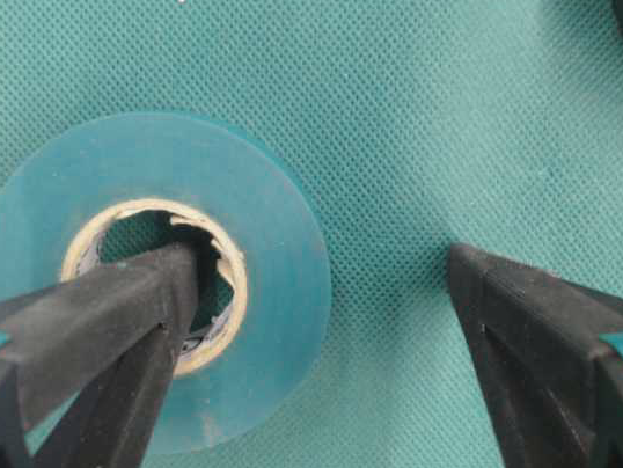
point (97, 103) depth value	15 cm
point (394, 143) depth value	16 cm
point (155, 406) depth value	14 cm
